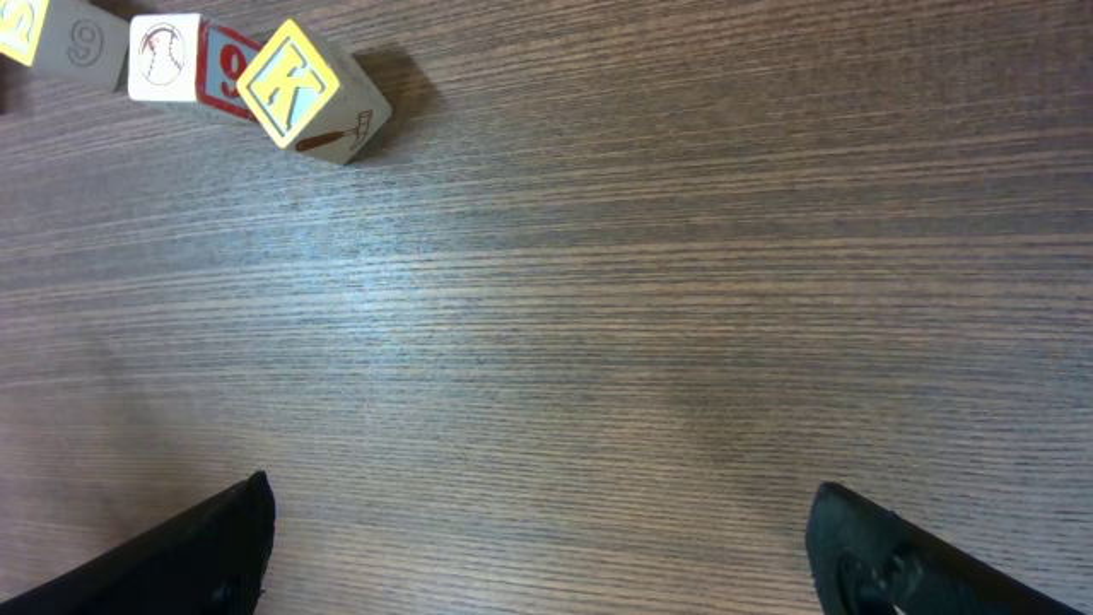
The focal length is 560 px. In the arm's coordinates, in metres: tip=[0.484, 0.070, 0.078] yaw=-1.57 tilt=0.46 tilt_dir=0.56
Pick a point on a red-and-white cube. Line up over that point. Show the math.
Red-and-white cube: at (192, 53)
Going straight down, the gripper lands at: (611, 404)
Gap right in the picture ≈ -0.138 m
Gap up in the picture ≈ 0.115 m
Picture right, in the arm's axes = (cos(yaw), sin(yaw)) = (cos(-1.57), sin(-1.57)) = (0.001, -1.000)
Picture up, in the arm's axes = (-sin(yaw), cos(yaw)) = (1.000, 0.001)
Move = gap right × picture right + gap up × picture up = -0.138 × (0.001, -1.000) + 0.115 × (1.000, 0.001) = (0.115, 0.138) m
Goal = tip + move = (0.484, 0.070) + (0.115, 0.138) = (0.599, 0.208) m
Distance to move = √(0.115² + 0.138²) = 0.180 m
Already lined up (within 0.02 m)? 0.180 ≥ 0.02, so no
